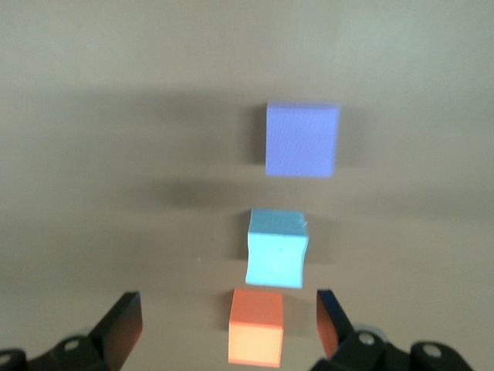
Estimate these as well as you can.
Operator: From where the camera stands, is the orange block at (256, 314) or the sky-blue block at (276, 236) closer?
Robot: the sky-blue block
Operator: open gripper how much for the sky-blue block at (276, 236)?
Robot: 5.9 cm
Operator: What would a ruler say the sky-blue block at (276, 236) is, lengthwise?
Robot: 8.5 cm
